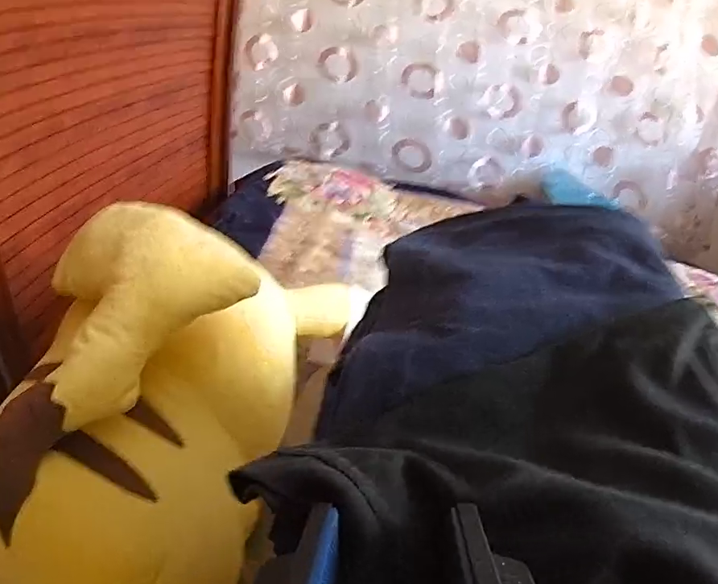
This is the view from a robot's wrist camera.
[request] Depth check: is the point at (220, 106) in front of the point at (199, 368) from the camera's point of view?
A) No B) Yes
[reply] A) No
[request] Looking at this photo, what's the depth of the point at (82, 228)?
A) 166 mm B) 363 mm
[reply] B) 363 mm
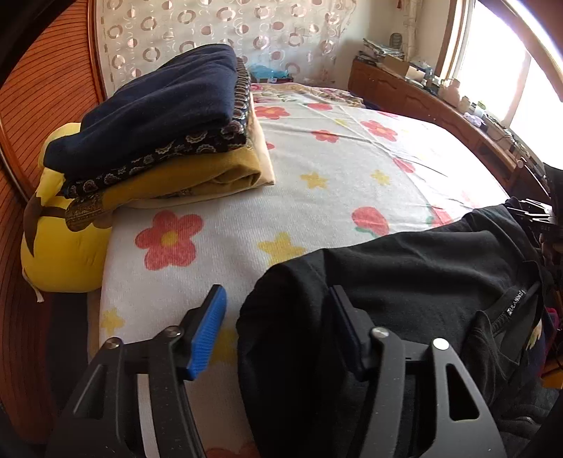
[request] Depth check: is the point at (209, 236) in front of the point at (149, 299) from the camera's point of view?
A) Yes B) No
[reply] B) No
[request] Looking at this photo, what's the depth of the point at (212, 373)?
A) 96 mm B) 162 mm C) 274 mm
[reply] A) 96 mm
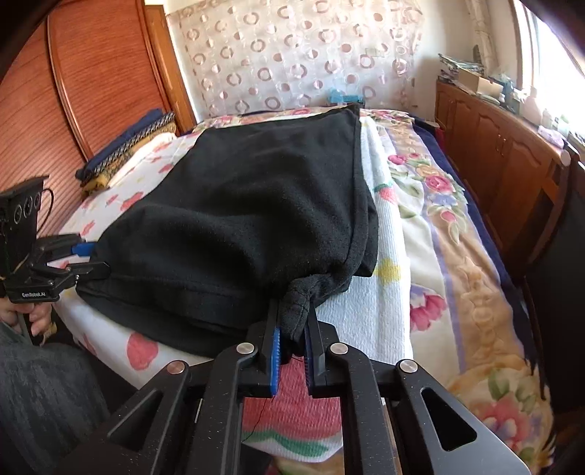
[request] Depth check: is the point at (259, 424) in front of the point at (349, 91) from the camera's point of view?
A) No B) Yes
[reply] B) Yes
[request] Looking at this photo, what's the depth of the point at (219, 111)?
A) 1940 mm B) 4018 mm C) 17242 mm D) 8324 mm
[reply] A) 1940 mm
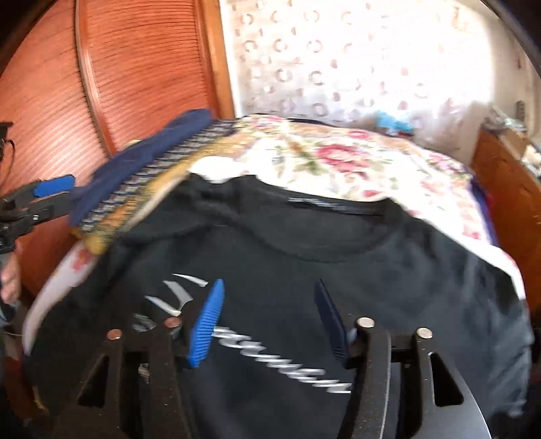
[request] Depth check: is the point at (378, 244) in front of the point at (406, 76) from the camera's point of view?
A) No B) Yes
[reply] B) Yes
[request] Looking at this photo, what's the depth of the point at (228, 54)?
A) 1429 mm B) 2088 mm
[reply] A) 1429 mm
